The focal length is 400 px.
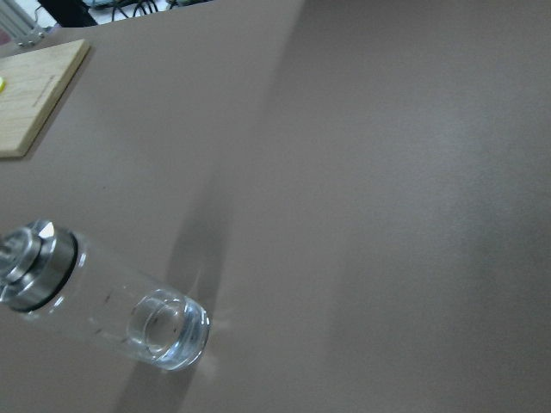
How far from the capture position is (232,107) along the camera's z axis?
1.567ft

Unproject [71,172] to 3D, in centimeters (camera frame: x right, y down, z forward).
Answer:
(-27.9, -4.4, 53.9)

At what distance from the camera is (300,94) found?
445mm

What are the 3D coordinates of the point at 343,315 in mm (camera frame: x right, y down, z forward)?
(52, 85, 307)

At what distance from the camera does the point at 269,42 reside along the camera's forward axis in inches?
20.20

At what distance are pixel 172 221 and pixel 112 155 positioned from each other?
166 millimetres

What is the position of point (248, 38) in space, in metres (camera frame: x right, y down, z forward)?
(-0.038, -0.225, 0.535)

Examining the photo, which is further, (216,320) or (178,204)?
(178,204)

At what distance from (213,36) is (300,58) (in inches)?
6.59

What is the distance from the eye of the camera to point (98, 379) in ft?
1.192

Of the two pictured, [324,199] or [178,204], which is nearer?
[324,199]

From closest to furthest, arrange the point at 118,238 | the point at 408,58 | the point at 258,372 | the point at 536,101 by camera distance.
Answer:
1. the point at 258,372
2. the point at 536,101
3. the point at 408,58
4. the point at 118,238

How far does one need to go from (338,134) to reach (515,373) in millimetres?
246

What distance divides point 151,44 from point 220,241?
40.1 centimetres

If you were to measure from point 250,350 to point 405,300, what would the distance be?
12.9 centimetres

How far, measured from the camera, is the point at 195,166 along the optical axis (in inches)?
17.82

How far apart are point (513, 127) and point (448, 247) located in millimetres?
120

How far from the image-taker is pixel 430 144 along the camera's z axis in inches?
13.84

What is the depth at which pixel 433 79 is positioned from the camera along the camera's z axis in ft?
1.264

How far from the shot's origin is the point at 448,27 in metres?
0.411

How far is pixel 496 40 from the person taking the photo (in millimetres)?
380

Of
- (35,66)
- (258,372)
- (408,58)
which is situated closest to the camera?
(258,372)

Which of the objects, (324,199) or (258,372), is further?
(324,199)
